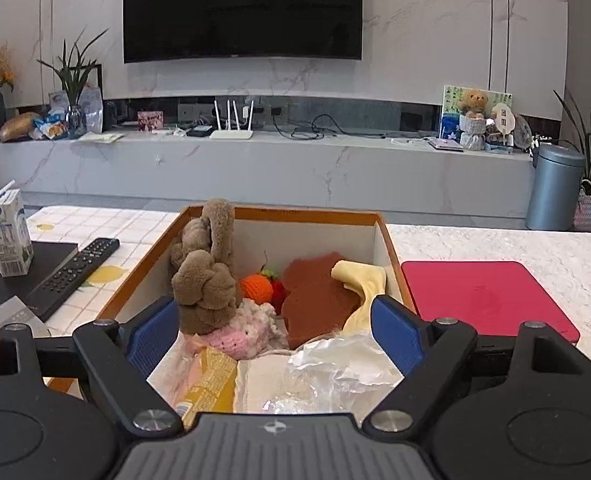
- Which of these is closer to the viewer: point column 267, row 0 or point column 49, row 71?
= point column 267, row 0
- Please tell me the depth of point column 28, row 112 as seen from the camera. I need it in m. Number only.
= 1.91
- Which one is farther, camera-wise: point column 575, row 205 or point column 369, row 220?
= point column 575, row 205
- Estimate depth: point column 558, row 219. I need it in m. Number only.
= 1.56
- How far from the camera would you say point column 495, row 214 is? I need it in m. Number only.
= 1.79
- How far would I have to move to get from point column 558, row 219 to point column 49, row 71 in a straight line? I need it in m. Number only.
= 2.78
